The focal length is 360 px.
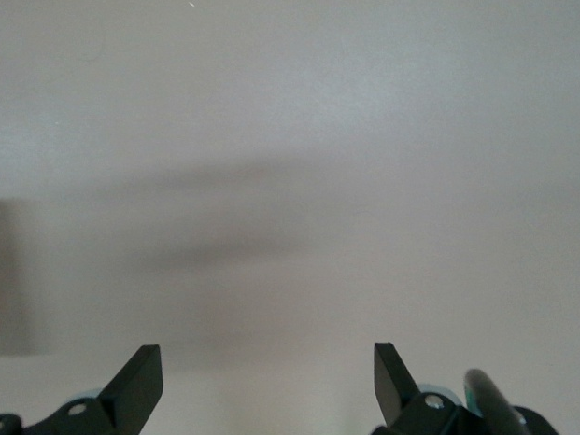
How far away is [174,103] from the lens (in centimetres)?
47.7

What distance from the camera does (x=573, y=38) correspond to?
1.480 feet

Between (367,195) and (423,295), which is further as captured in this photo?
(423,295)

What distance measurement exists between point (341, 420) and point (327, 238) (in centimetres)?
31.6

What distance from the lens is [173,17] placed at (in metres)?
0.452

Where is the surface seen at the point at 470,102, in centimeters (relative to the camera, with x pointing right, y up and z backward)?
(23.7, 15.2, -47.2)

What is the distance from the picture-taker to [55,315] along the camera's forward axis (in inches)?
21.83

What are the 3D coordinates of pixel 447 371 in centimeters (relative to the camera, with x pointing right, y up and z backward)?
(25.1, -24.6, -56.9)

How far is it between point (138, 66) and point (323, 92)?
0.243 metres

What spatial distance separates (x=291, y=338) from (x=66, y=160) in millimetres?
414

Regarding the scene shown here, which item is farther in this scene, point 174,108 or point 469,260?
point 469,260

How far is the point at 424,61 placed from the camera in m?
0.460

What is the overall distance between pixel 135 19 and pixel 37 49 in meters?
0.136

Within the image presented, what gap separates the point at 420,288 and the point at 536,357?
227 millimetres

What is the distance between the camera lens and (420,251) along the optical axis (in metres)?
0.522

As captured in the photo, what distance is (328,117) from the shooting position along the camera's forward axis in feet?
1.571

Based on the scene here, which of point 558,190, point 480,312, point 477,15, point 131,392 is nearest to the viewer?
point 131,392

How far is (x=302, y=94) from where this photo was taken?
47.3cm

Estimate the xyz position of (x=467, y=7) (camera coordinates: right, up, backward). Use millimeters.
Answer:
(221, 261, -445)

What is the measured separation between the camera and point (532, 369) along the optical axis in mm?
566

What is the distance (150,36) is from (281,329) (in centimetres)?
44.4

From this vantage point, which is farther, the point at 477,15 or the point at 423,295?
the point at 423,295

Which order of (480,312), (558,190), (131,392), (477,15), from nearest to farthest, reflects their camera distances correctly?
(131,392), (477,15), (558,190), (480,312)
